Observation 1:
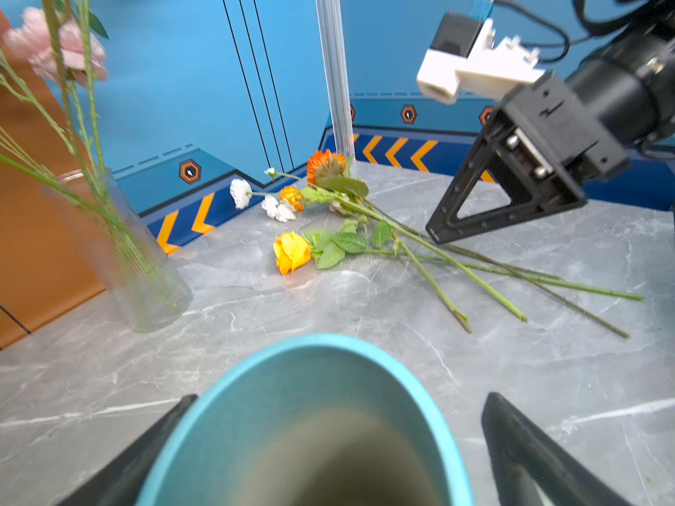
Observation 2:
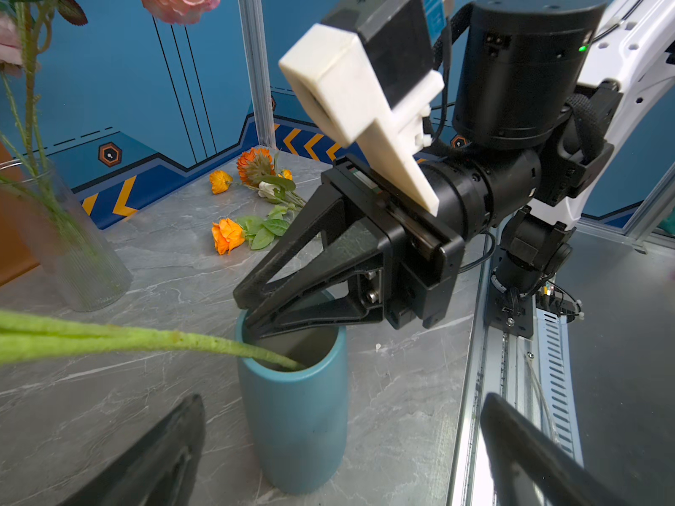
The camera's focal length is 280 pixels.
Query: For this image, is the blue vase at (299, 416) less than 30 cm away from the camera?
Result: yes
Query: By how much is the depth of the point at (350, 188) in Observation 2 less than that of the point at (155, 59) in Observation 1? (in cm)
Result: 33.2
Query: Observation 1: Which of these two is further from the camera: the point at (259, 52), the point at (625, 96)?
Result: point at (259, 52)
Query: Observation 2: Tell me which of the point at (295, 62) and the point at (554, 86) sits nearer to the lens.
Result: point at (295, 62)
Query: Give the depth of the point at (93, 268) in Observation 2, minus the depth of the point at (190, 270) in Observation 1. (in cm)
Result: -8.1
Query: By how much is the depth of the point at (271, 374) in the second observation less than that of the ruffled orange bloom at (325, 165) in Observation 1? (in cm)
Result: 40.8
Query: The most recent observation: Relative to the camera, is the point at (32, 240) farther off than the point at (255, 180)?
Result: no
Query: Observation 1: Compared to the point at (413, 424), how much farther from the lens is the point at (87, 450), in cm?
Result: 22.0
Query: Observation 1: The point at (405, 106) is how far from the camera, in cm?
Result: 71.3
